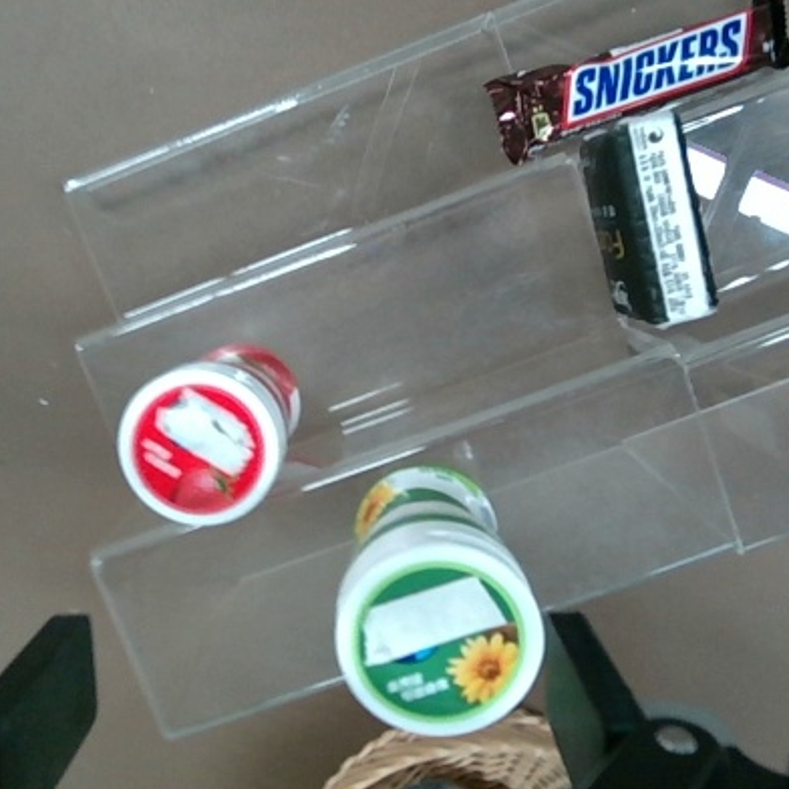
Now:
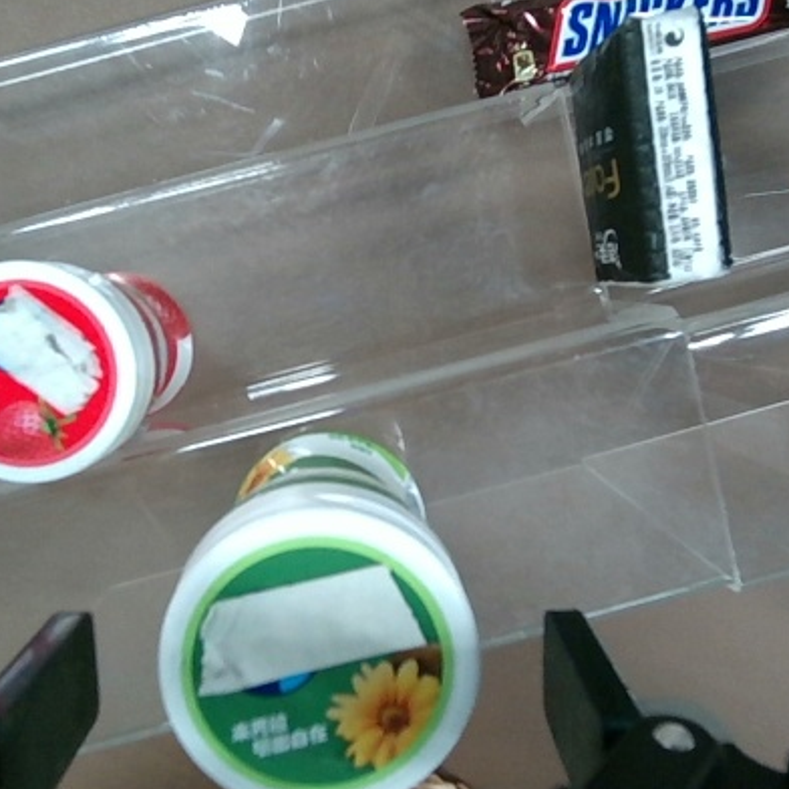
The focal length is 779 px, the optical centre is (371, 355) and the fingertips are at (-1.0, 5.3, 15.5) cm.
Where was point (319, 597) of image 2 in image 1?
[435, 599]
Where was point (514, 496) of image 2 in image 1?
[561, 498]
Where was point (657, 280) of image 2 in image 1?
[659, 323]
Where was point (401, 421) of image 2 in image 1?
[469, 441]
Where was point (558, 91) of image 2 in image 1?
[570, 160]
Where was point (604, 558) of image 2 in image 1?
[635, 538]
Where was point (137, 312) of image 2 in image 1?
[269, 392]
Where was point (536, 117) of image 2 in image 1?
[555, 183]
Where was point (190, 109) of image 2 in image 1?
[267, 191]
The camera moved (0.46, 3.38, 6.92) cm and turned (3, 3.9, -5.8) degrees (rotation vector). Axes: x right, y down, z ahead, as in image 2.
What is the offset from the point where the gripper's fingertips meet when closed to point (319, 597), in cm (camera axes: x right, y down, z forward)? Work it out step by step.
In image 1: (435, 599)
Lens distortion: small
Without the rotation = (435, 599) rotated by (-3, -3.9, 5.8) degrees = (355, 647)
Parallax in y = 647 − 597 = 50 px
Pixels from centre = 647 − 355 = 292 px
Depth = (focal length × move down − pixels from centre × move ahead) ÷ parallax = (779 × 3.38 − 292 × 6.92) ÷ 50 = (2633.02 − 2020.64) ÷ 50 = 612.38 ÷ 50 = 12.2 cm
Right of the camera = (x − centre x) × depth ÷ focal length = (319 − 371) × 12.2 ÷ 779 = -0.8 cm
Down from the camera = (y − centre y) × depth ÷ focal length = (597 − 355) × 12.2 ÷ 779 = 3.8 cm
From the fingertips = (right, down, depth) − fingertips = (-0.8, 3.8, 12.2) − (-1.0, 5.3, 15.5) = (0.2, -1.5, -3.3) cm
Would the fingertips close on that exact spot? no
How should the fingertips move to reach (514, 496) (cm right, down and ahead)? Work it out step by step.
In image 1: (561, 498)
Lens distortion: small
Without the rotation = (561, 498) rotated by (-3, -3.9, 5.8) degrees = (490, 554)
Parallax in y = 554 − 496 = 58 px
Pixels from centre = 554 − 355 = 199 px
Depth = (focal length × move down − pixels from centre × move ahead) ÷ parallax = (779 × 3.38 − 199 × 6.92) ÷ 58 = (2633.02 − 1377.08) ÷ 58 = 1255.94 ÷ 58 = 21.7 cm
Right of the camera = (x − centre x) × depth ÷ focal length = (514 − 371) × 21.7 ÷ 779 = 4.0 cm
Down from the camera = (y − centre y) × depth ÷ focal length = (496 − 355) × 21.7 ÷ 779 = 3.9 cm
From the fingertips = (right, down, depth) − fingertips = (4.0, 3.9, 21.7) − (-1.0, 5.3, 15.5) = (5.0, -1.4, 6.2) cm
Would the fingertips close on that exact spot? no
